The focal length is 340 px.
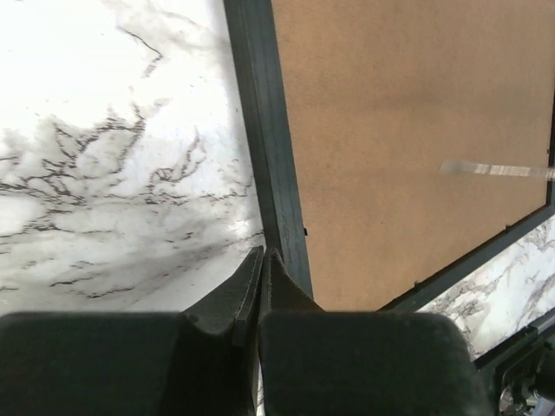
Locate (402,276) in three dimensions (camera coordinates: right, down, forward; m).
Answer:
(0.084, 0.044, 0.233)

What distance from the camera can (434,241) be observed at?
0.817 feet

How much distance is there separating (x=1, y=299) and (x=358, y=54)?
0.624 feet

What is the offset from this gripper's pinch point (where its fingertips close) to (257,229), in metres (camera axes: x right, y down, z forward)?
(-0.005, -0.010, 0.024)

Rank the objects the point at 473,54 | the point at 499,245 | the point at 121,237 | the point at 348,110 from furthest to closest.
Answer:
the point at 499,245 → the point at 473,54 → the point at 348,110 → the point at 121,237

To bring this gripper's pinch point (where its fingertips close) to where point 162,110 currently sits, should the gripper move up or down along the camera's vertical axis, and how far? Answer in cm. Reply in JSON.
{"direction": "up", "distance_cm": 6.0}

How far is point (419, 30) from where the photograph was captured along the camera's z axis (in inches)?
7.92

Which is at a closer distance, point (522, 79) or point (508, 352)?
point (522, 79)

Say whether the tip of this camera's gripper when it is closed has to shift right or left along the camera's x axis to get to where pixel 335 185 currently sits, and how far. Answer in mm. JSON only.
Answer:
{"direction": "right", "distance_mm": 36}

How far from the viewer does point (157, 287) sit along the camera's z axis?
0.490 feet

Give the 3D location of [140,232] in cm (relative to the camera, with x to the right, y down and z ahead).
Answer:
(-5.9, 0.9, 14.1)

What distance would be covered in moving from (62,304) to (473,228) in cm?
28.7

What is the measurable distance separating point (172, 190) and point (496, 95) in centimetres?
25.9

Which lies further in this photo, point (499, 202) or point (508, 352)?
point (508, 352)

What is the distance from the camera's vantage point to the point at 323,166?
0.581 ft

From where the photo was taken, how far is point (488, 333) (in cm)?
34.8

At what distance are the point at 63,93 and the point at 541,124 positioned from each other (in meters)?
0.38

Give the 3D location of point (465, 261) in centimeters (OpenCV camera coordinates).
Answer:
(15.0, 4.0, 27.3)

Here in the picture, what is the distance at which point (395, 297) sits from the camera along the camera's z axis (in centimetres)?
23.2

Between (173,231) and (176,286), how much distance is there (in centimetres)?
2.6

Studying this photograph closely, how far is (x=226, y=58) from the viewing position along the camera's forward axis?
0.15 meters

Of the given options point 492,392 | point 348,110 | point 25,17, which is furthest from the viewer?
point 492,392

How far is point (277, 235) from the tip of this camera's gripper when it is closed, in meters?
0.02

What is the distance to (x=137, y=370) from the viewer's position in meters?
0.03

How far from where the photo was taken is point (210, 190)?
6.11 inches

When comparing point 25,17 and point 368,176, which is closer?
point 25,17

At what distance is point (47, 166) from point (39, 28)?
1.81 inches
